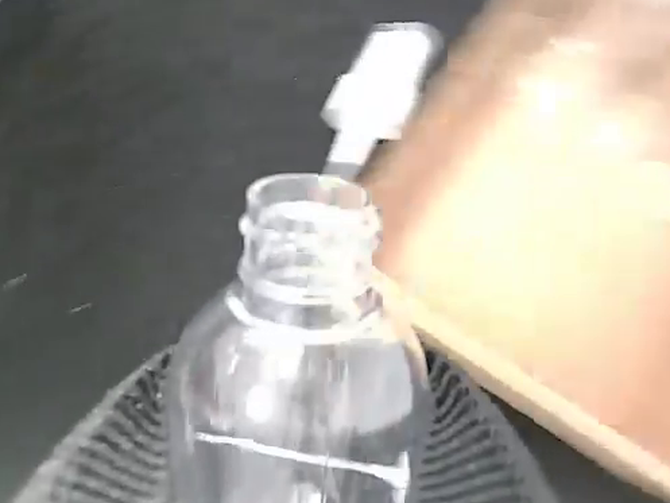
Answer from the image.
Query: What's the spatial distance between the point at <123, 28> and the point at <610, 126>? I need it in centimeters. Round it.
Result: 20 cm
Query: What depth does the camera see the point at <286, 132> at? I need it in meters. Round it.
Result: 0.24 m
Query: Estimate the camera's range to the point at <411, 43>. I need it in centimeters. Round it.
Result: 25 cm
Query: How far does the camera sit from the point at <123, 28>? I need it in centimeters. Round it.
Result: 24 cm
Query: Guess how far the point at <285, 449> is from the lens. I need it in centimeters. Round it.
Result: 10 cm
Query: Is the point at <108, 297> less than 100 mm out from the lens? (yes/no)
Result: no
